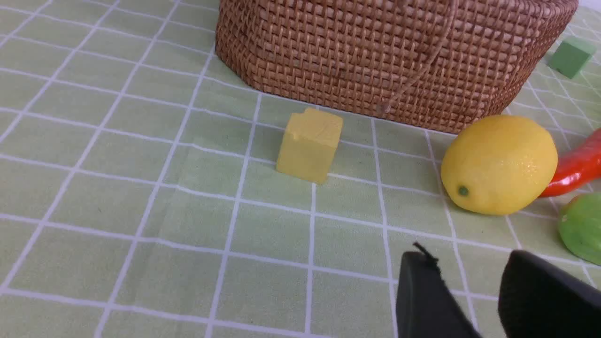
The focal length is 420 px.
depth from camera for the spot at (402, 161)
12.8 inches
Does the spot at (256, 180) or the spot at (433, 149) sit farther from the camera?
the spot at (433, 149)
What's the camera depth reading for the spot at (412, 212)?
11.5 inches
